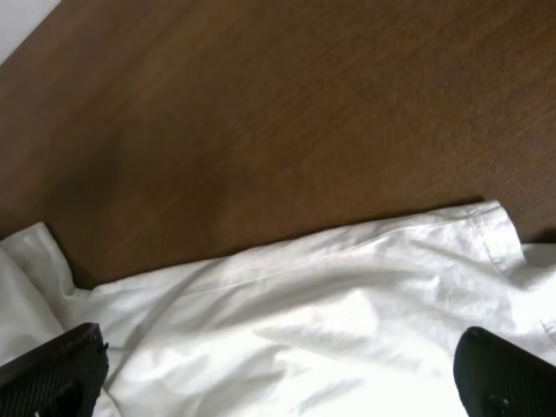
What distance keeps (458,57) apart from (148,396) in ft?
1.175

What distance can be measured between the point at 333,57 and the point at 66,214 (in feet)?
0.914

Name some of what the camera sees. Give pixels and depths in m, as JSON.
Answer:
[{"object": "cloth", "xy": [317, 324], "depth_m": 0.277}]

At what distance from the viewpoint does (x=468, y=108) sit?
0.256m

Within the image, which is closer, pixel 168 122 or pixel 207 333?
pixel 207 333

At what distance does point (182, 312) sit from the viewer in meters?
0.309

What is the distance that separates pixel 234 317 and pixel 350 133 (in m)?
0.168

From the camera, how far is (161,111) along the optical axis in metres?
0.329

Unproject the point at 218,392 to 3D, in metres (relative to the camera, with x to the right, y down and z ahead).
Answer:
(-0.047, 0.146, 0.298)

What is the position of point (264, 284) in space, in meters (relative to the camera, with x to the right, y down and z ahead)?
(-0.010, 0.059, 0.292)

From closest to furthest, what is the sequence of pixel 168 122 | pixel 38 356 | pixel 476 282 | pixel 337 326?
pixel 38 356, pixel 476 282, pixel 337 326, pixel 168 122

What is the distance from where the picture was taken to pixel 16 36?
1.232ft

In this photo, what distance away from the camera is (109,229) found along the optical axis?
33.8 cm

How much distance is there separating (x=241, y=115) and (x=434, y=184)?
0.158 metres

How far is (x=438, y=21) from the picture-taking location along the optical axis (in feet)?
0.869

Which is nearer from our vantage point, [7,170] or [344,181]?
[344,181]

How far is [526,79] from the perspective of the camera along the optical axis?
0.246 meters

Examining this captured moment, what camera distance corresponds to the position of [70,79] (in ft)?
1.186
